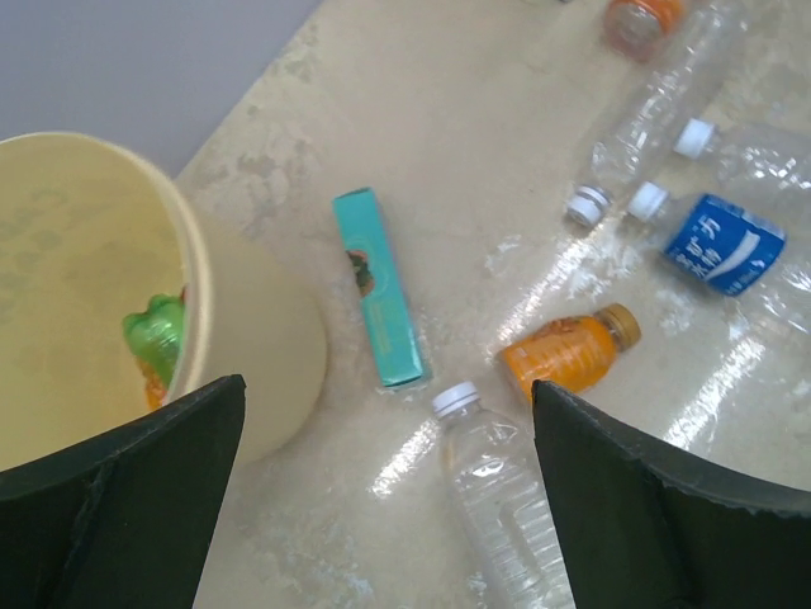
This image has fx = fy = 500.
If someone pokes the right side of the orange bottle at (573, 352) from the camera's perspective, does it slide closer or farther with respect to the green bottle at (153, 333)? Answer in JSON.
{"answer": "closer"}
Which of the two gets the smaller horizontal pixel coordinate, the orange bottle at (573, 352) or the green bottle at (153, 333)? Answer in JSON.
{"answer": "the green bottle"}
